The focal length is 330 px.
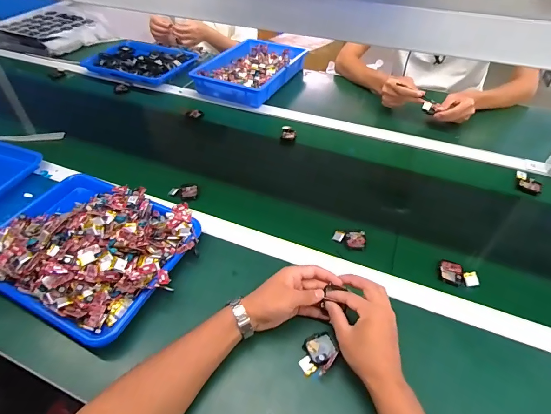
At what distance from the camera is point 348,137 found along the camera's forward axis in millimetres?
858

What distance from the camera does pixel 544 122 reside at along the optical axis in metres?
0.877

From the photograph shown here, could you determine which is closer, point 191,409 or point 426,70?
point 191,409

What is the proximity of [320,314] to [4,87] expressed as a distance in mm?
1542

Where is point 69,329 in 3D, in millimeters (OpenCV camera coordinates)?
(-286, 169, 468)

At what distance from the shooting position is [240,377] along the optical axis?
45.0 cm

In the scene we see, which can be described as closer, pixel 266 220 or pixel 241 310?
pixel 241 310

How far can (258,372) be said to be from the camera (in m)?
0.456

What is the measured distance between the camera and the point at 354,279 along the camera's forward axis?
47.5 cm

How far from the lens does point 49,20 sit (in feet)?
3.929

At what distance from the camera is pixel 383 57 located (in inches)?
63.16

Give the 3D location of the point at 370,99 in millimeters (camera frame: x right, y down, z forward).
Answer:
(290, -329, 997)

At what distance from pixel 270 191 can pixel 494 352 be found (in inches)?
21.58

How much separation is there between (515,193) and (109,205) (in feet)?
2.720

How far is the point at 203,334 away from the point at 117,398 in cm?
11.2

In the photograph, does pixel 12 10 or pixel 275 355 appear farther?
pixel 12 10

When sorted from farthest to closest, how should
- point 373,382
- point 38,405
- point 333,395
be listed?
point 38,405
point 333,395
point 373,382

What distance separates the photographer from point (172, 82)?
1.017m

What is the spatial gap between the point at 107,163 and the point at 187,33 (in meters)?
0.543

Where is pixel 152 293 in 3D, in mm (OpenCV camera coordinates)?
(-189, 131, 515)

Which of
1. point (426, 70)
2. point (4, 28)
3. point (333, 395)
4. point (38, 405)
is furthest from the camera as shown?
point (4, 28)

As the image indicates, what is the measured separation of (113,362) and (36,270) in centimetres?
18.3

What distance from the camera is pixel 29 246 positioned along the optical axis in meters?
0.539
